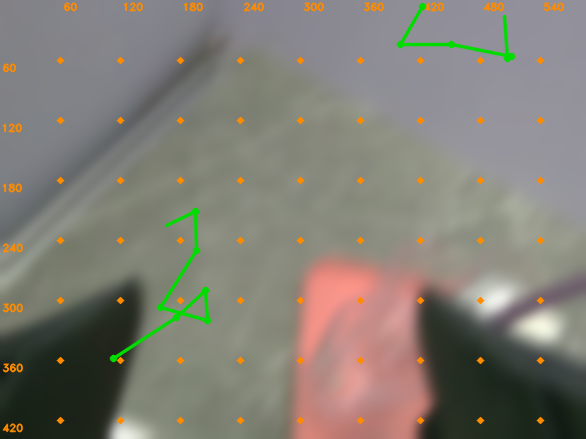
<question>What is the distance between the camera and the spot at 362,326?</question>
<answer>46.8 cm</answer>
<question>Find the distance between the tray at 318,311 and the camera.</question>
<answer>46.5 cm</answer>
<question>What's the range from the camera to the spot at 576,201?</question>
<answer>63.3 cm</answer>
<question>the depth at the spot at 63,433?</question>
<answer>10.0 cm</answer>
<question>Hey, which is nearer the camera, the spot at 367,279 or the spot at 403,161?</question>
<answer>the spot at 367,279</answer>
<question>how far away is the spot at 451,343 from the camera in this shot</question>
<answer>11.5 cm</answer>
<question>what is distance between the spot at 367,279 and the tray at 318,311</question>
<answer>7.0 cm</answer>
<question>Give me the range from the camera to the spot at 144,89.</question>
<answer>57.3 cm</answer>
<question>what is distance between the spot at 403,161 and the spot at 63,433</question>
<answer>57.6 cm</answer>
